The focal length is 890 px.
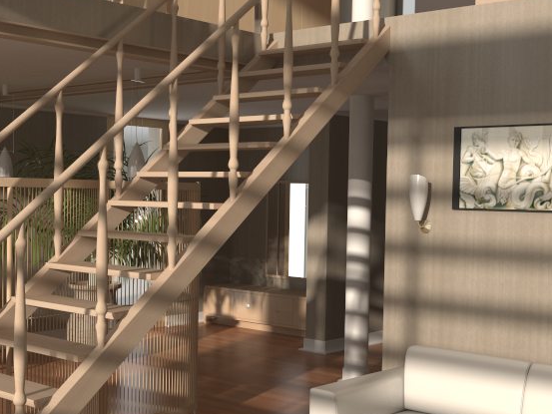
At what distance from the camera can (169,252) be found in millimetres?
4256

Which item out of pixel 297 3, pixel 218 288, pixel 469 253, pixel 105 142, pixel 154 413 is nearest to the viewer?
pixel 105 142

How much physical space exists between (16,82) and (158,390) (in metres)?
2.85

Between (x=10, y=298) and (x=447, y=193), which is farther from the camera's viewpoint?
(x=447, y=193)

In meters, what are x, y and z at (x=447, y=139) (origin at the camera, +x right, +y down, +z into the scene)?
(1.03, -0.40, 5.31)

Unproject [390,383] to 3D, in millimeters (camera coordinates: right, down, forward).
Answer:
(631, 972, 4852)

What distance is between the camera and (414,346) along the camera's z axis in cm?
499

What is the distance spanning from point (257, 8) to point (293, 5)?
189 centimetres

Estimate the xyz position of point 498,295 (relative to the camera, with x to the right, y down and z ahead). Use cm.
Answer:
(128, 51, 509)

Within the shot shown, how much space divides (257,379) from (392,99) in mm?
2994

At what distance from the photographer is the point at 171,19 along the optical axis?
5.62 meters

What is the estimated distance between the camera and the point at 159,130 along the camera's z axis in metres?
10.2

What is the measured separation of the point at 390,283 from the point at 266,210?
523 centimetres

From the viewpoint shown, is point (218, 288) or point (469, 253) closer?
point (469, 253)

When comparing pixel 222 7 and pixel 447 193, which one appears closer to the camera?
pixel 447 193

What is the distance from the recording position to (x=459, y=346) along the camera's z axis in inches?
207

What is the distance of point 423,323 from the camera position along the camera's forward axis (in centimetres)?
542

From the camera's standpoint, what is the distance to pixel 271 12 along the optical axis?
25.8 feet

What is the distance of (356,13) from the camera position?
7301 mm

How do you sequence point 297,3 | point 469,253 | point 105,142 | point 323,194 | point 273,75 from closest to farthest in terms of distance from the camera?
point 105,142 < point 469,253 < point 273,75 < point 297,3 < point 323,194

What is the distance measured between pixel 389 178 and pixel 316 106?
81 centimetres

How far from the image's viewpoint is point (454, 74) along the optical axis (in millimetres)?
5283

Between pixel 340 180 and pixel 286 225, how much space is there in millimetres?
1735
